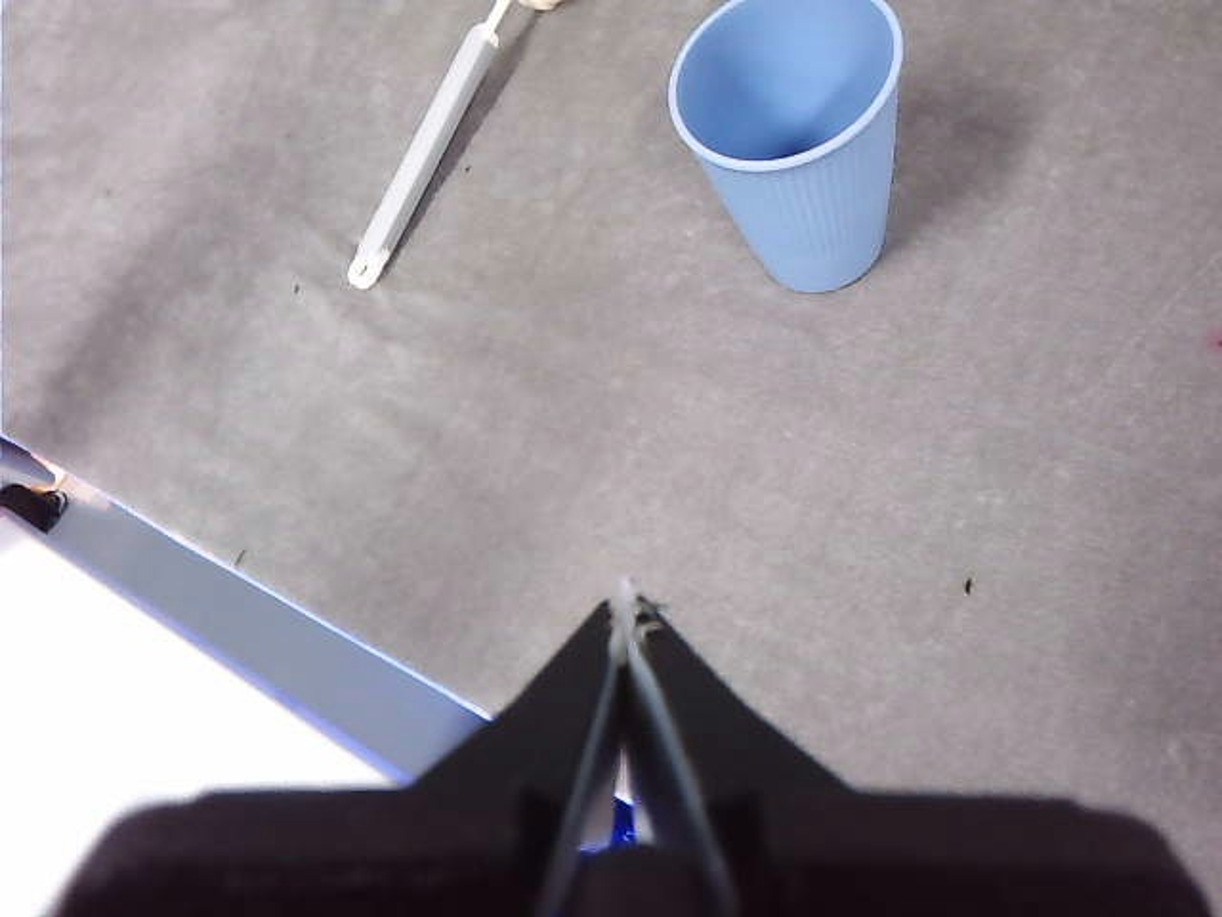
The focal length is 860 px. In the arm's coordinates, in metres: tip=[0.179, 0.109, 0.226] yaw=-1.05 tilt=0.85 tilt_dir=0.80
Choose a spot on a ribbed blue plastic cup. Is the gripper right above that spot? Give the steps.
Ribbed blue plastic cup: pixel (783, 85)
Spot straight below the gripper: (795, 763)
Offset right in the image ≈ 0.025 m
Offset up in the image ≈ 0.258 m
Image right, in the arm's axes = (cos(yaw), sin(yaw)) = (cos(-1.05), sin(-1.05)) = (0.498, -0.867)
Image up, in the arm's axes = (-sin(yaw), cos(yaw)) = (0.867, 0.498)
Move = offset right × image right + offset up × image up = 0.025 × (0.498, -0.867) + 0.258 × (0.867, 0.498) = (0.236, 0.107) m
New position = tip + move = (0.179, 0.109) + (0.236, 0.107) = (0.415, 0.216) m
Distance to move = √(0.236² + 0.107²) = 0.259 m
Lined up (within 0.02 m)? 0.259 ≥ 0.02, so no
